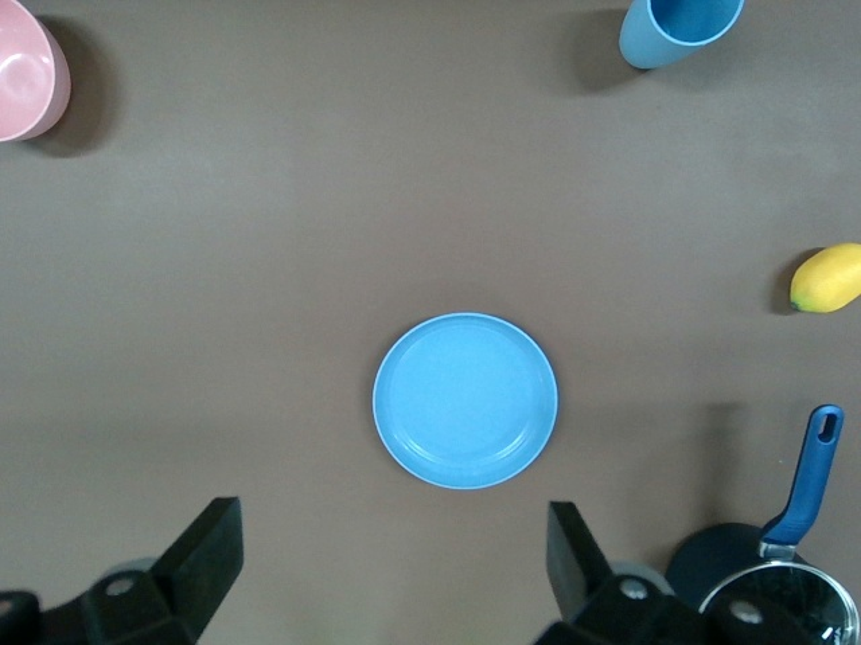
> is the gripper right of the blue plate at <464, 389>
no
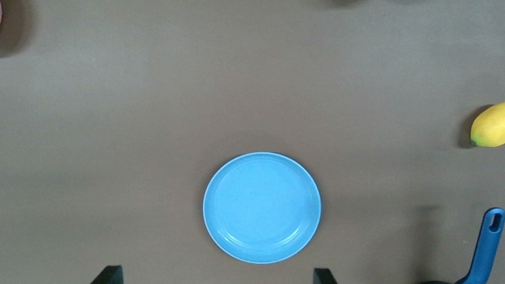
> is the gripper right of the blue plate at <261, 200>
no
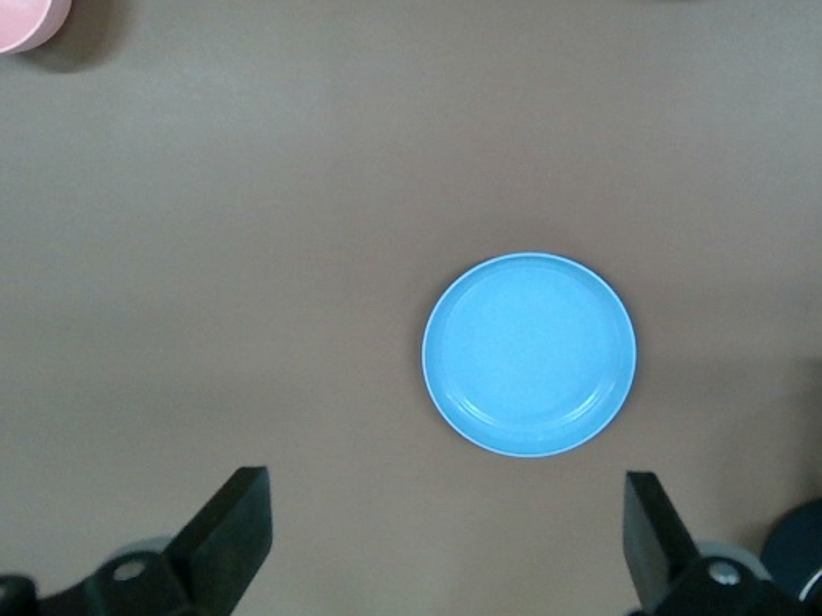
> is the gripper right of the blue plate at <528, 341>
no
